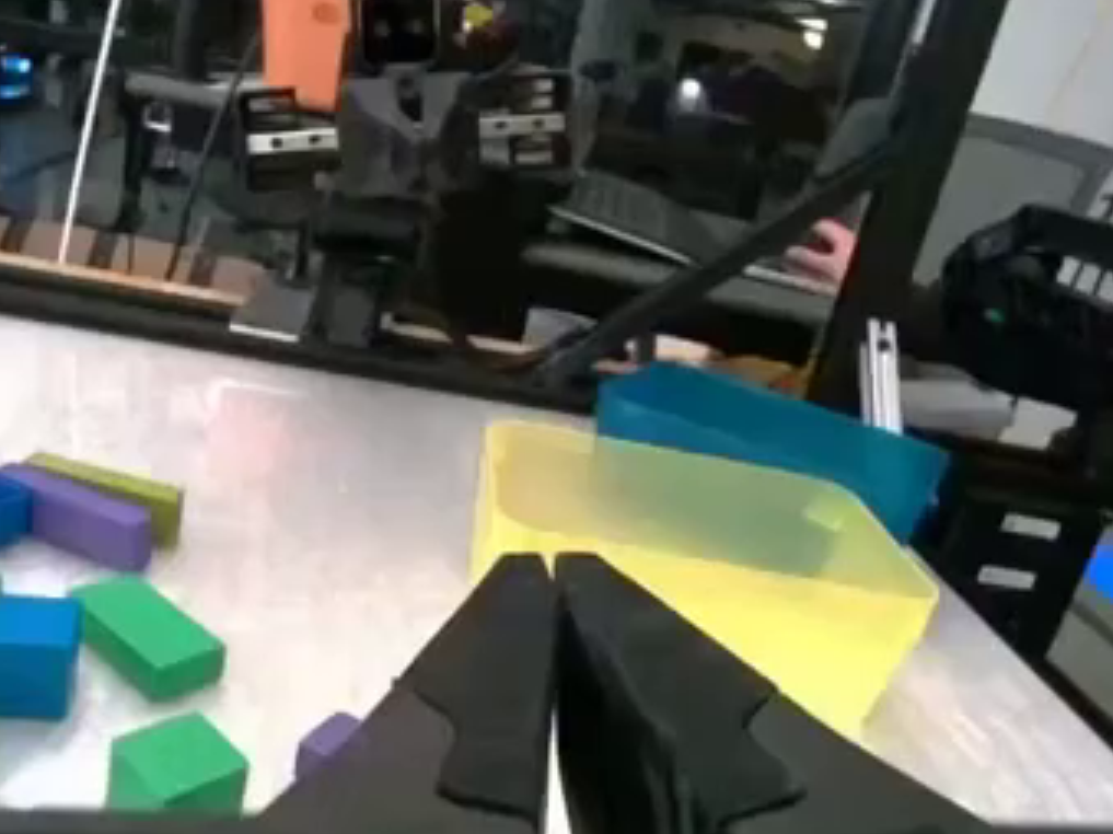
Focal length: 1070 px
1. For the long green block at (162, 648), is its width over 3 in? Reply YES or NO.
NO.
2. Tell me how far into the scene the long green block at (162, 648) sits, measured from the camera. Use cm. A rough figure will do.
38 cm.
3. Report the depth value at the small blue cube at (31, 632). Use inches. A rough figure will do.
14 in.
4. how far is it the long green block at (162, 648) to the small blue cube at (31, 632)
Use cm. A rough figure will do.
5 cm.
